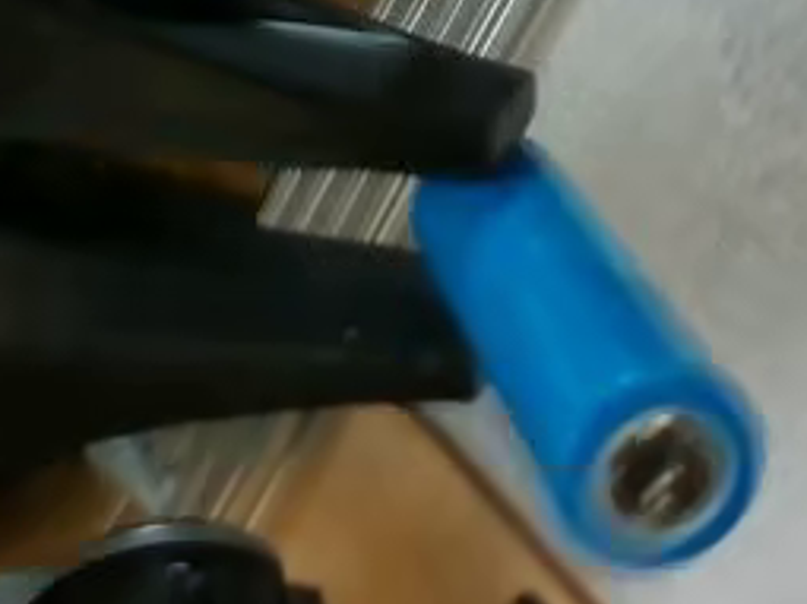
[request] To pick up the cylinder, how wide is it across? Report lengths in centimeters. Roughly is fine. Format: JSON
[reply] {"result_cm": 2}
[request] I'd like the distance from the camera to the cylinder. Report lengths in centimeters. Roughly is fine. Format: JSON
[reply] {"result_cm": 16}
